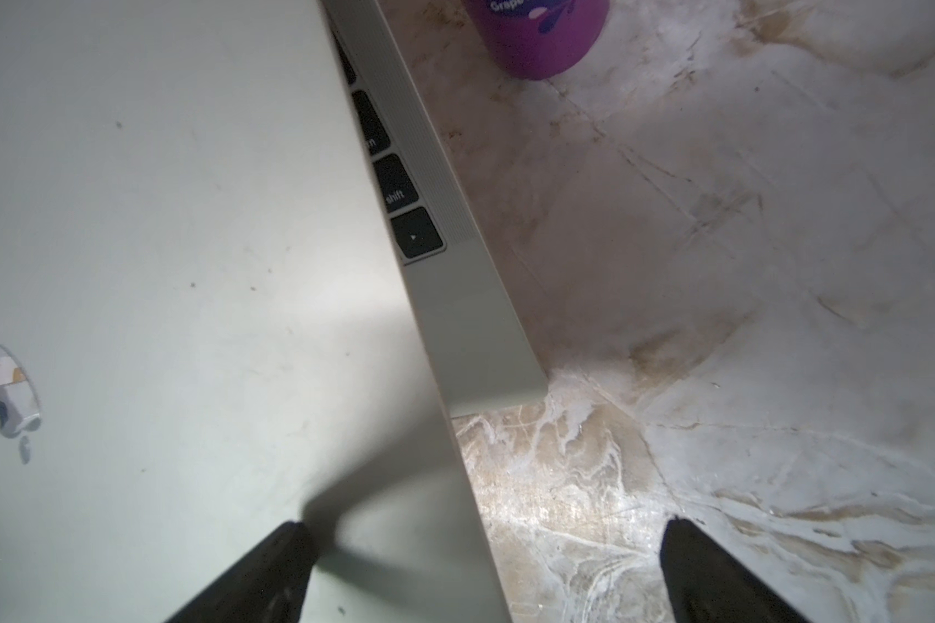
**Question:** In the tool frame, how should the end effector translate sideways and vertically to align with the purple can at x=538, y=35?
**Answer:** right 20 mm; up 122 mm

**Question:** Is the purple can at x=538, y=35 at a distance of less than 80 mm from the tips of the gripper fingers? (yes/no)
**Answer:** no

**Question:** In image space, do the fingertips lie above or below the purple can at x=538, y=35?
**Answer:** below

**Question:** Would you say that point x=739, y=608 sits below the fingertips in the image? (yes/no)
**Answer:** yes

